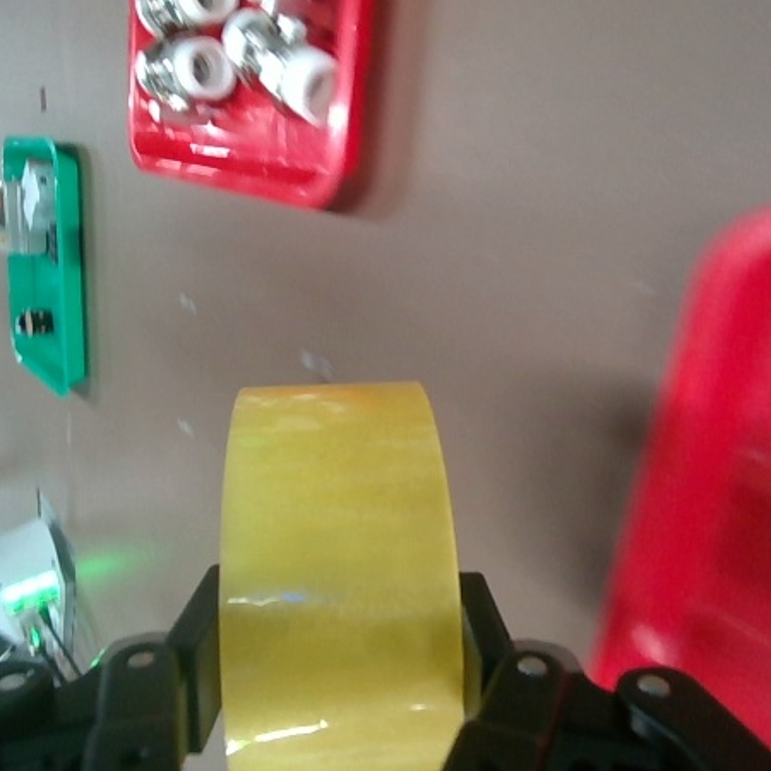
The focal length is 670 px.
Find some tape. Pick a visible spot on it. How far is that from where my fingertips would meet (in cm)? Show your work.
Where the fingertips would meet: pixel (352, 603), depth ≈ 16.4 cm
Tape: pixel (341, 598), depth ≈ 14.3 cm
Ahead = object depth - fingertip depth = 14.3 - 16.4 = -2.1 cm
Right of the fingertips ≈ -0.1 cm
Down from the fingertips ≈ -0.9 cm
Distance = √(ahead² + right² + down²) = √((-2.1)² + (-0.1)² + (-0.9)²) = 2.3 cm
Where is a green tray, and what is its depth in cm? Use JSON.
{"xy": [43, 281], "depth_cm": 97.2}
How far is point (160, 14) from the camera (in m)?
0.519
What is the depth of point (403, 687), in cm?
14.1
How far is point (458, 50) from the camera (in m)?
0.358
